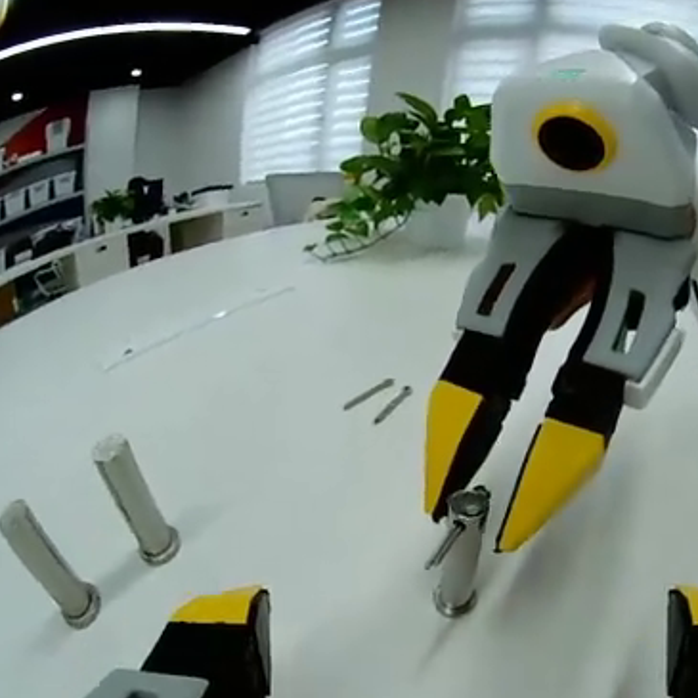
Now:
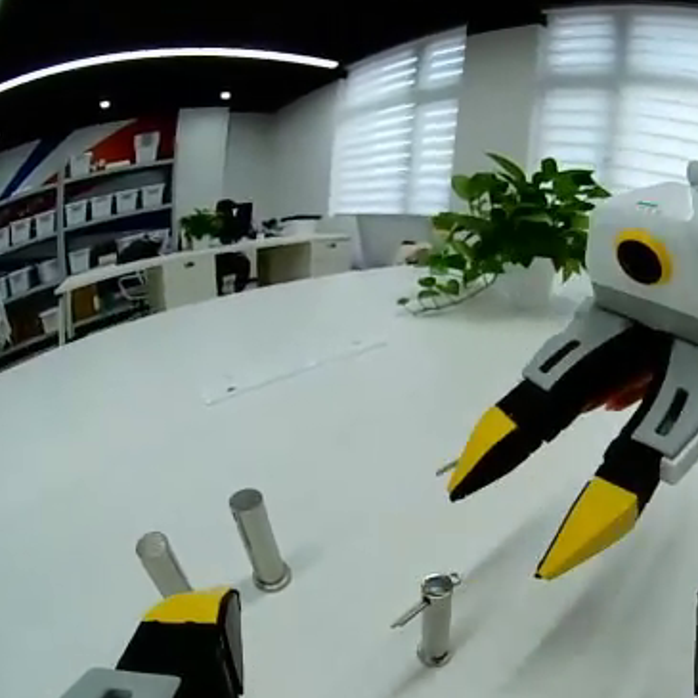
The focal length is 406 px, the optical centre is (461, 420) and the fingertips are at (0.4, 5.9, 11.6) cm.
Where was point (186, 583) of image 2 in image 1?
[56, 556]
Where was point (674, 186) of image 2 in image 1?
[599, 54]
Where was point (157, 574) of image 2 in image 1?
[21, 546]
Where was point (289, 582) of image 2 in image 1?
[178, 550]
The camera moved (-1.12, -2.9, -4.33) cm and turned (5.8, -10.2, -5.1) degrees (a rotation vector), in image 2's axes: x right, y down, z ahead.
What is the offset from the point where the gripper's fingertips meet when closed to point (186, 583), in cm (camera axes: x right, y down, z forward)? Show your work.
Same point in image 1: (56, 556)
Lens distortion: too large to triangulate
Depth by eye ~ 16.9 cm
Right of the camera ~ -14.9 cm
Down from the camera ~ 8.9 cm
Offset = (right, down, depth) - fingertips = (-14.9, 8.9, 16.9) - (0.4, 5.9, 11.6) = (-15.3, 3.0, 5.3) cm
Is that point where the fingertips would close? no
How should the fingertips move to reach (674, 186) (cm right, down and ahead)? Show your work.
Same point in image 1: (599, 54)
Lens distortion: too large to triangulate
Depth by eye ~ 14.0 cm
Right of the camera ~ 9.4 cm
Down from the camera ~ -10.4 cm
Offset = (right, down, depth) - fingertips = (9.4, -10.4, 14.0) - (0.4, 5.9, 11.6) = (9.0, -16.3, 2.4) cm
Is that point where the fingertips would close? no
